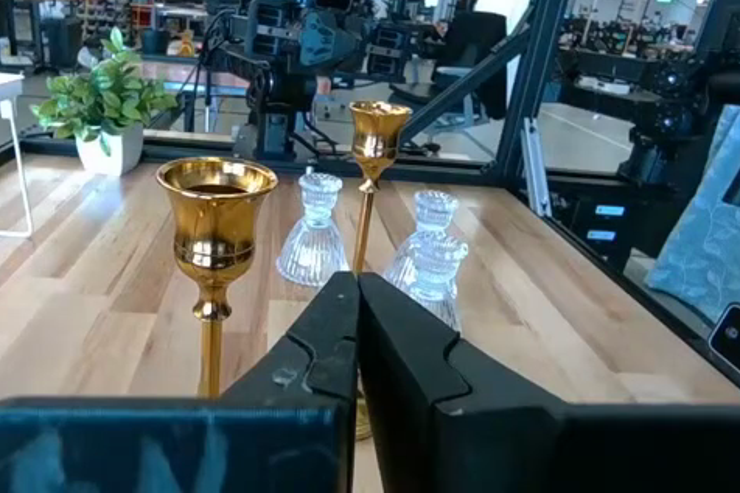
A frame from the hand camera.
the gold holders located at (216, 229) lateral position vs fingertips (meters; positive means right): -0.036
